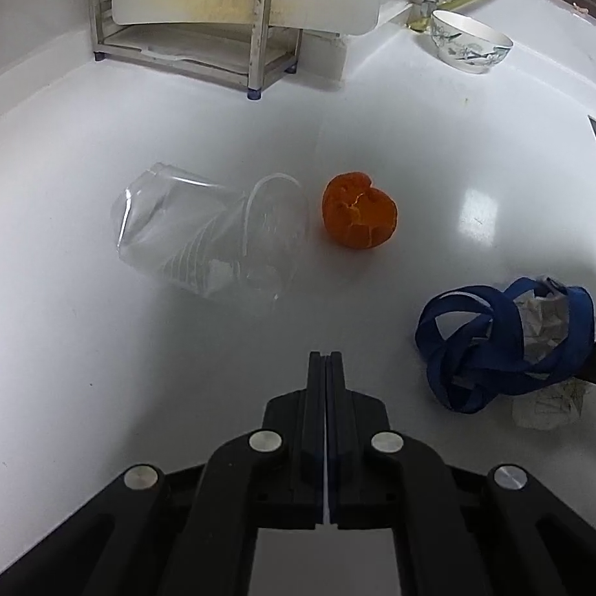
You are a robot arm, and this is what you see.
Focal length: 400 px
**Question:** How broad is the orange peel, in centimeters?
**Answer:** To grasp the orange peel, the gripper must open about 4.6 centimeters.

